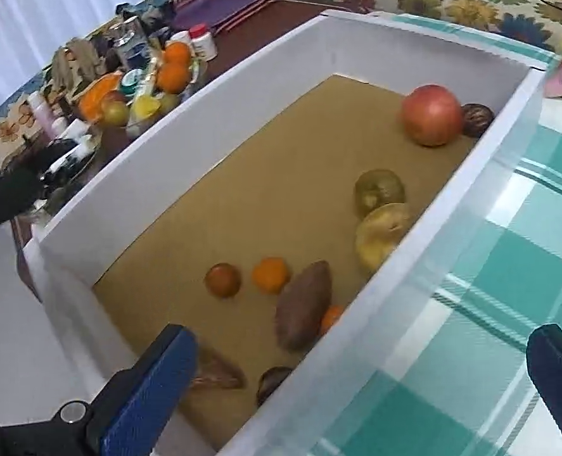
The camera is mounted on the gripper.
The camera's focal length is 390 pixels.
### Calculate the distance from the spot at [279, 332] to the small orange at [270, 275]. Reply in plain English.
Roughly 2.2 in.

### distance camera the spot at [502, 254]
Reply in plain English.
Looks like 12.1 in.

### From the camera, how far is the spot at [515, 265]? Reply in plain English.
The camera is 11.7 in from the spot at [515, 265].

